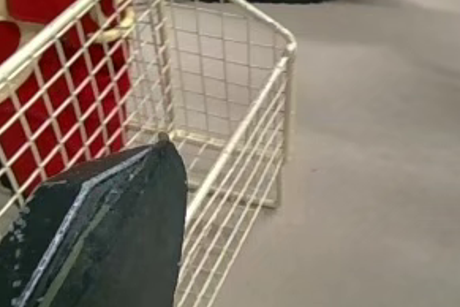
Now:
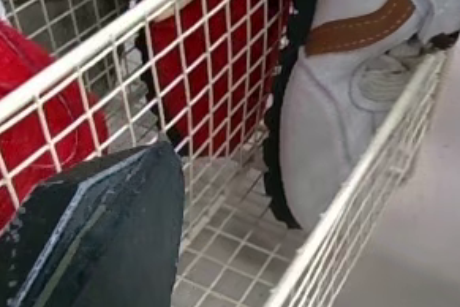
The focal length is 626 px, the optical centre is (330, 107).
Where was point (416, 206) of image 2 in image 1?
[285, 234]
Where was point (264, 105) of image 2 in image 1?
hidden
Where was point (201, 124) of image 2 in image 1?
hidden
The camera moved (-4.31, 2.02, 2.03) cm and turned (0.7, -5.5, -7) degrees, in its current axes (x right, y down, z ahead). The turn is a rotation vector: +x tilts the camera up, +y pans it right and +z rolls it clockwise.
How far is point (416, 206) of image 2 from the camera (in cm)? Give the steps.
Match in image 1: (285, 234)
Lens distortion: small
With the camera's turn undone = (285, 234) rotated by (-0.7, 5.5, 7) degrees = (329, 239)
Shift in x = 329 - 416 = -87 px
Pixels from centre = 329 - 330 = -1 px
Depth = (focal length × move right - pixels from centre × move ahead) / shift = (626 × (-4.31) - (-1) × 2.03) / (-87) = (-2698.06 - (-2.03)) / (-87) = -2696.03 / (-87) = 31.0 cm
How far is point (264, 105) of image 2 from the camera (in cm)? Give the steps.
Match in image 1: hidden, so can't triangulate
Depth ≈ 27.8 cm
